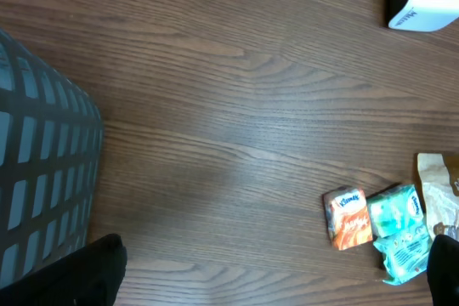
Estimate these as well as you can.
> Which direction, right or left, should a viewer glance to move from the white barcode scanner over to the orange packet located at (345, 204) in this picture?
left
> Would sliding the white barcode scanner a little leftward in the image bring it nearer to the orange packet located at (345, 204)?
yes
